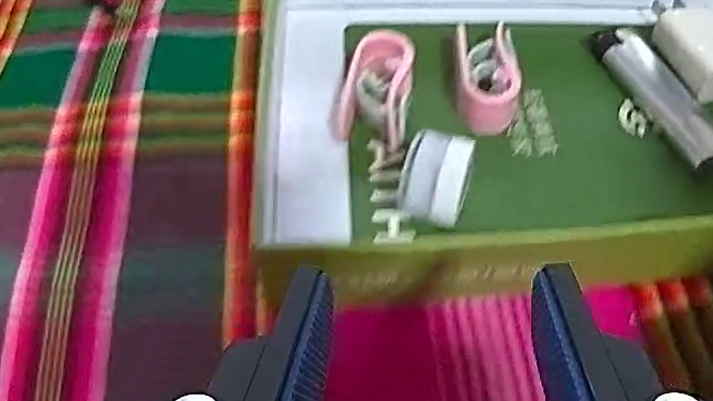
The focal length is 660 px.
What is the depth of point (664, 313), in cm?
19.4
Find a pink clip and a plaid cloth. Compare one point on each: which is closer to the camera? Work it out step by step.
Pink clip: at (377, 79), depth ~ 23.4 cm
Plaid cloth: at (51, 273), depth ~ 18.7 cm
Depths: 18.7 < 23.4
Answer: plaid cloth
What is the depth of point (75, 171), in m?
0.216
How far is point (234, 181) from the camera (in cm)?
21.9
